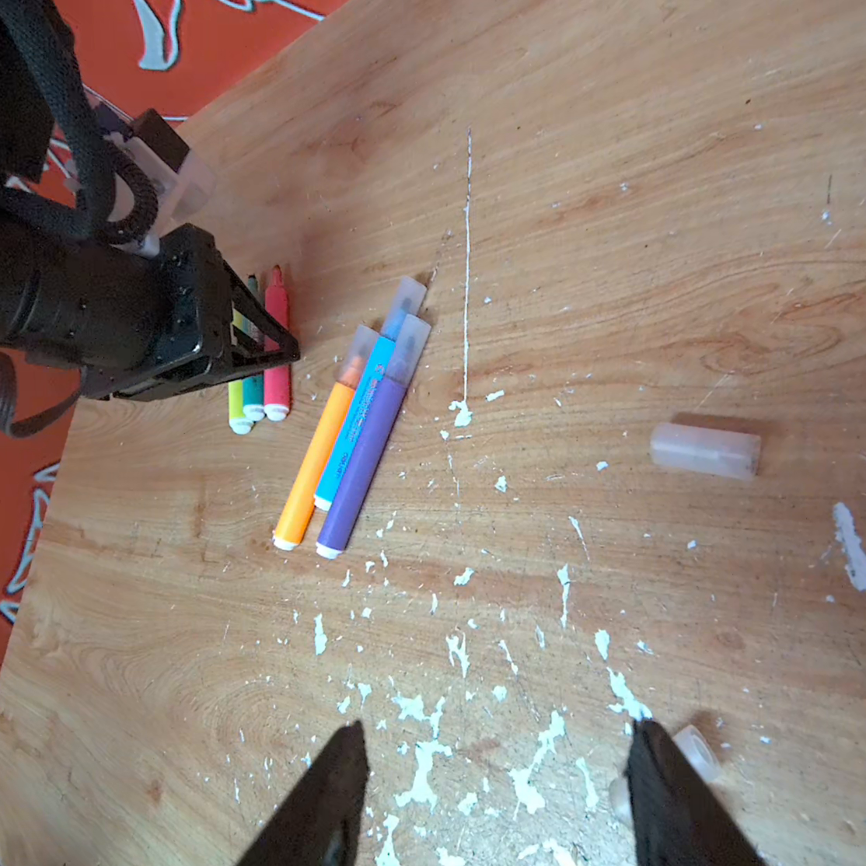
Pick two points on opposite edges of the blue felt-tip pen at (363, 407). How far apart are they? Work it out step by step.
Physical span ≈ 13.3 cm
Opposite edges: (323, 509), (415, 281)
Span in pixels = √((415 − 323)² + (509 − 281)²) = 246 px
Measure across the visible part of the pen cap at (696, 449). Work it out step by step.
Physical span ≈ 3.7 cm
Opposite edges: (651, 443), (758, 458)
Span in pixels = √((758 − 651)² + (458 − 443)²) = 108 px
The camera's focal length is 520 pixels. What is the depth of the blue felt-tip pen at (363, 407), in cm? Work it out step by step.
Depth = focal length × physical span / span in pixels = 520 × 13.3 / 246 = 28.1 cm
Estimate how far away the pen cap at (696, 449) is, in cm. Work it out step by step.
Depth = focal length × physical span / span in pixels = 520 × 3.7 / 108 = 17.8 cm
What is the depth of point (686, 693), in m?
0.183
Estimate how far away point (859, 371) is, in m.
0.177
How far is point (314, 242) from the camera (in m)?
0.391
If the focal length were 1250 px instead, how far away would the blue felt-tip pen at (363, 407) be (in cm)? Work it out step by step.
Depth = focal length × physical span / span in pixels = 1250 × 13.3 / 246 = 67.6 cm
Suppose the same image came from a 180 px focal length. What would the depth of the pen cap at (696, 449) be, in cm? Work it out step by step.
Depth = focal length × physical span / span in pixels = 180 × 3.7 / 108 = 6.2 cm
